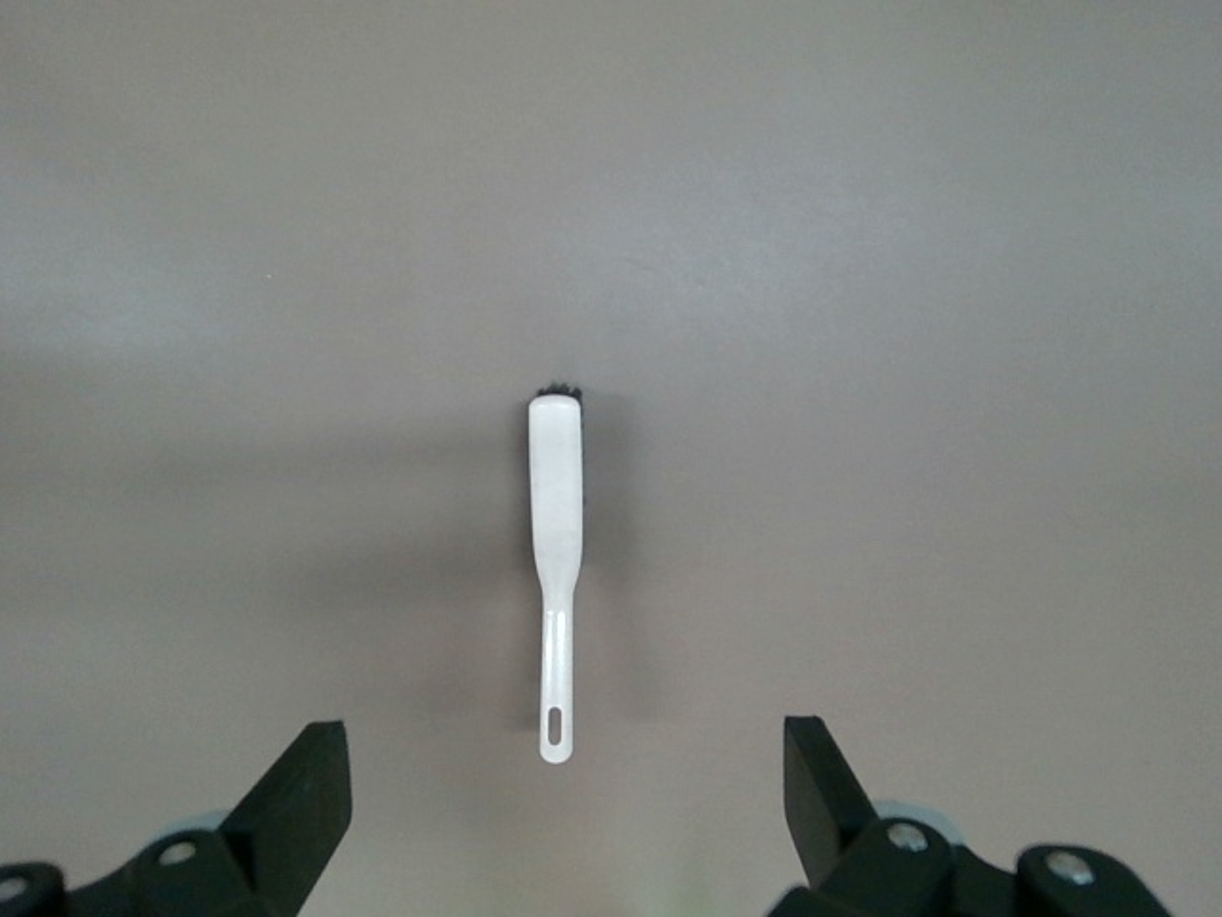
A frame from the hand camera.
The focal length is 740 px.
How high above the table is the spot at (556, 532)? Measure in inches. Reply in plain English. It's 1.5 inches up.
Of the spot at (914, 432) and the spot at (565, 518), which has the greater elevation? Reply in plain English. It's the spot at (565, 518).
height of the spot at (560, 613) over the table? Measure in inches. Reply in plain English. It's 1.5 inches up.
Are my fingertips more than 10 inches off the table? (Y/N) Y
